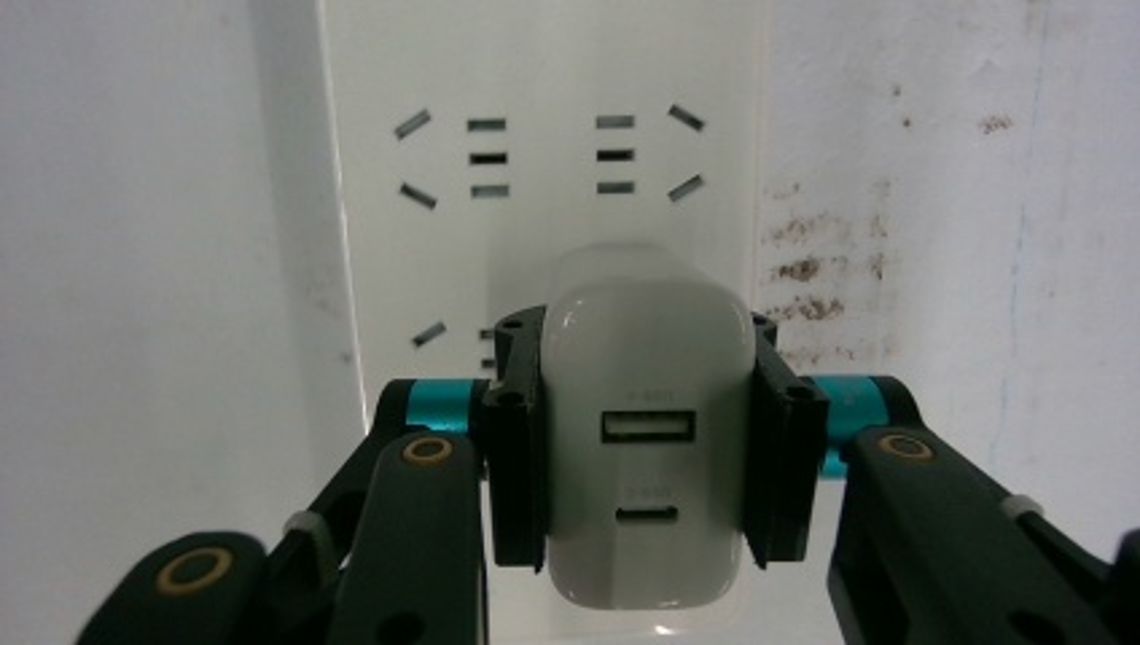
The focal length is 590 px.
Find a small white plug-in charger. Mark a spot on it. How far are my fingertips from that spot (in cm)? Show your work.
Where the fingertips would meet: at (615, 356), depth ≈ 11.2 cm
Small white plug-in charger: at (646, 329), depth ≈ 8.0 cm
Ahead = object depth - fingertip depth = 8.0 - 11.2 = -3.2 cm
Right of the fingertips ≈ 0.2 cm
Down from the fingertips ≈ -0.6 cm
Total distance = √(ahead² + right² + down²) = √((-3.2)² + 0.2² + (-0.6)²) = 3.3 cm
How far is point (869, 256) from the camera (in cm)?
15.3
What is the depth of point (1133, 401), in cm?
16.5
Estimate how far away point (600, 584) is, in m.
0.088
